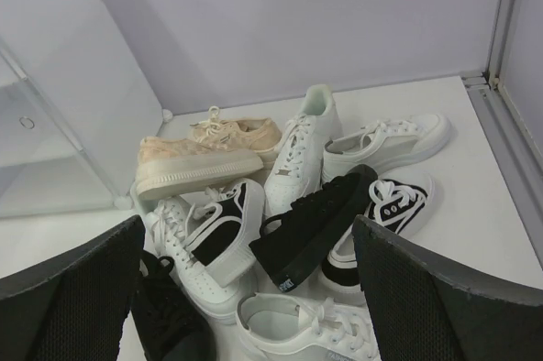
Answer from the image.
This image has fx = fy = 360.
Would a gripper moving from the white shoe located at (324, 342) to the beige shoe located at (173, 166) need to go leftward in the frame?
yes
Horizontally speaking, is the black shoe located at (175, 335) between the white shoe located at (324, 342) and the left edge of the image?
yes
